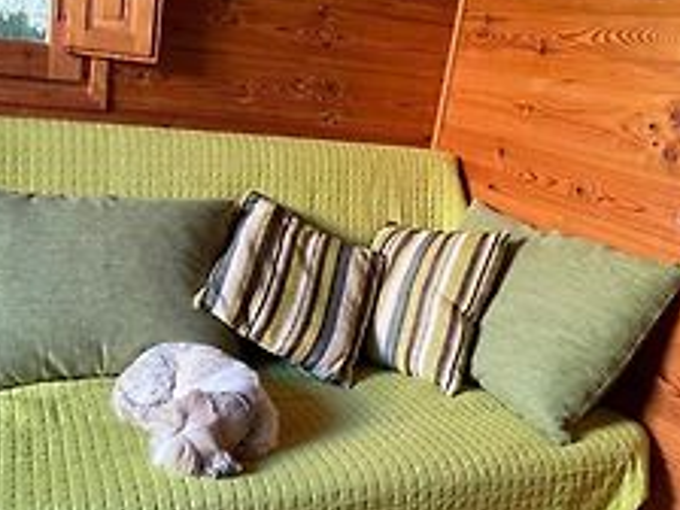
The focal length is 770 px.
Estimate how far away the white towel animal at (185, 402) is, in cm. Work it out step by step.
Edge pixels: (115, 410), (278, 411)
True span ≈ 28.6 cm
Span in the image = √((278 − 115)² + (411 − 410)²) = 163 px
Depth = focal length × true span ÷ span in the image = 770 × 28.6 ÷ 163 = 135.1 cm
